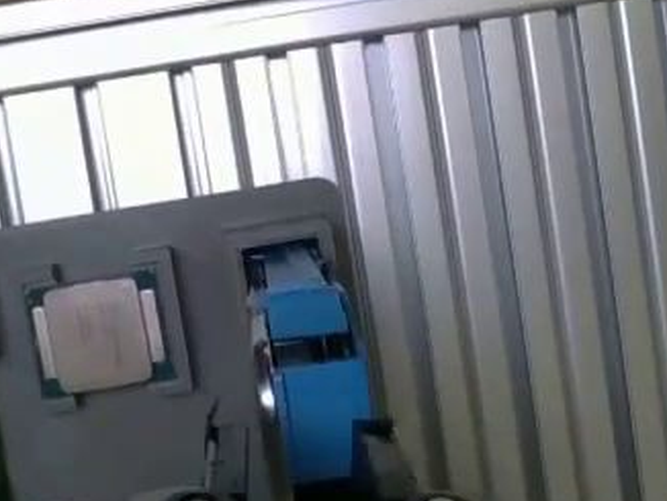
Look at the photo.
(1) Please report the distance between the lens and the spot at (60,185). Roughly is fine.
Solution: 13 inches, roughly.
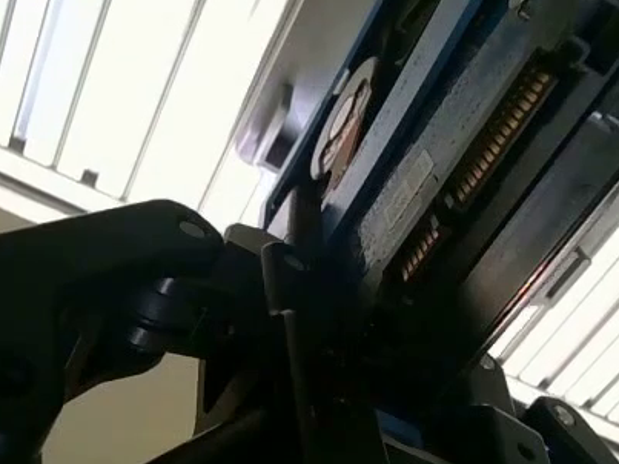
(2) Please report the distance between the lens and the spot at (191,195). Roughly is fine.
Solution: 14 inches, roughly.
